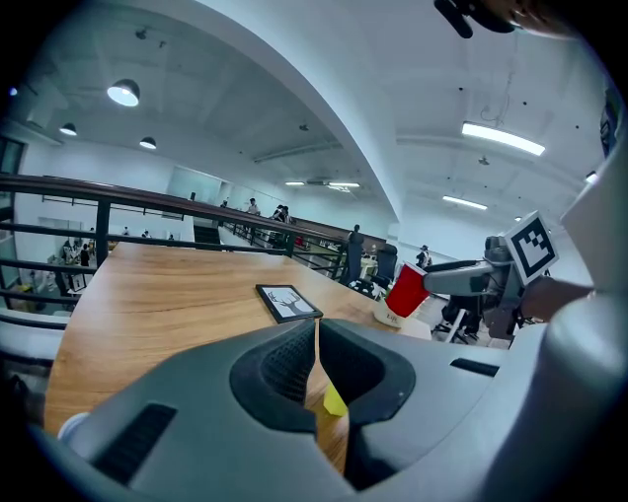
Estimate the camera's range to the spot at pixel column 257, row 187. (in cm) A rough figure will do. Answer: roughly 574 centimeters
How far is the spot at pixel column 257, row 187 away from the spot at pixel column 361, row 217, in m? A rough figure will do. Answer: roughly 4.41 meters
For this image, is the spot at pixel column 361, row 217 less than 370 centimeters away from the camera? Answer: no
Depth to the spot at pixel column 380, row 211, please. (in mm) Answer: roughly 5077 millimeters
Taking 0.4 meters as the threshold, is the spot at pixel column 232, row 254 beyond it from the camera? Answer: yes
